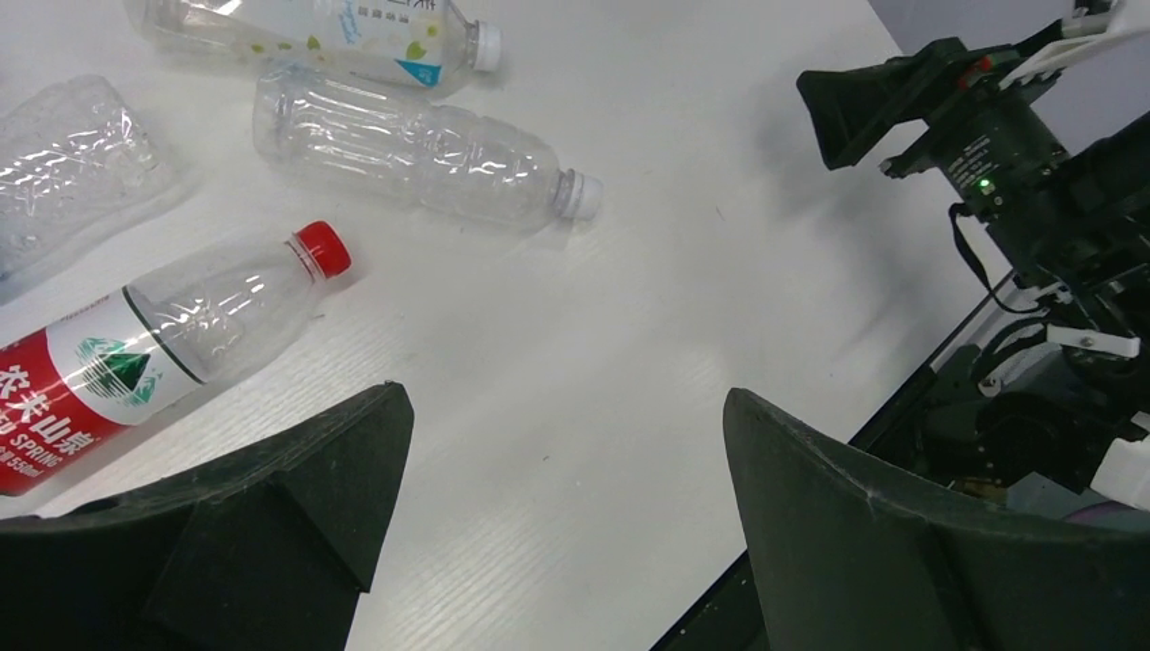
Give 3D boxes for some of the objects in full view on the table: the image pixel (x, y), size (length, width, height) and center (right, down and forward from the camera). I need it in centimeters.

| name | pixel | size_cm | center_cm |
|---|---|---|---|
| clear plastic bottle | [400, 147] | [20.5, 5.9, 6.1] | [-8.6, -10.0, 37.7] |

